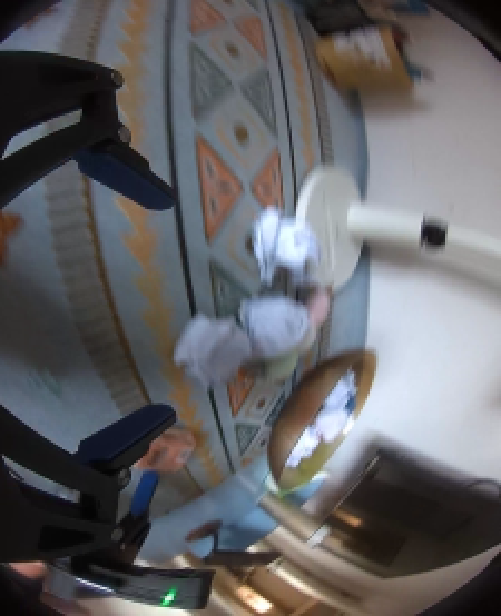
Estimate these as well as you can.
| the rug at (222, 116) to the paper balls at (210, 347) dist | 18.2 cm |
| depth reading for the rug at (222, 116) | 14.7 cm |
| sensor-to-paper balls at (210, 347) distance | 16.3 cm |
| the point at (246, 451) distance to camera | 31.4 cm |
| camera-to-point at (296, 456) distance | 29.0 cm |
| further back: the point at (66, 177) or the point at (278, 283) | the point at (278, 283) |
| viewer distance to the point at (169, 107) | 11.9 cm |
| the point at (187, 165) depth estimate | 14.6 cm |
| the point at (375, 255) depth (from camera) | 33.6 cm |
